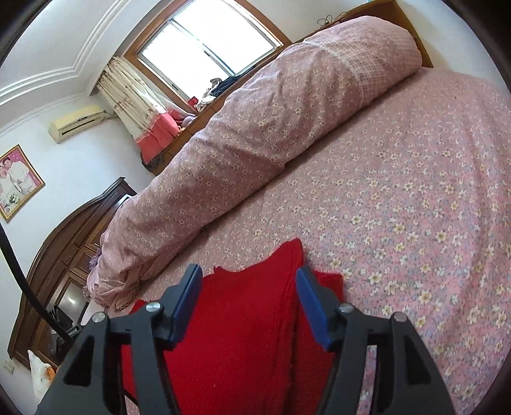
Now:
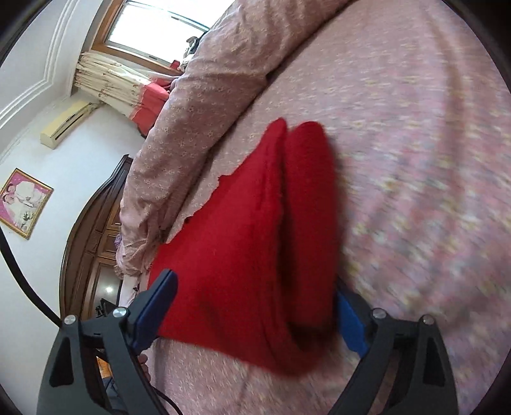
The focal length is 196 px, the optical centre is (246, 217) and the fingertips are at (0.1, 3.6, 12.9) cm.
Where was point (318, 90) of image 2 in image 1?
[342, 213]
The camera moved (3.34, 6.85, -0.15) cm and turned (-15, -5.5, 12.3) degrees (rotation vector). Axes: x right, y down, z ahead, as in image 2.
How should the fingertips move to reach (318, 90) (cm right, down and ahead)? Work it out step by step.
Same point in image 1: (342, 213)
Lens distortion: too large to triangulate
Depth by eye ≈ 18.0 cm
Right of the camera ≈ 8.4 cm
Down from the camera ≈ -14.8 cm
Offset = (right, down, depth) - fingertips = (8.4, -14.8, 18.0) - (0.1, 3.6, 12.9) = (8.3, -18.4, 5.1) cm
Would closing now pinch that exact spot? no
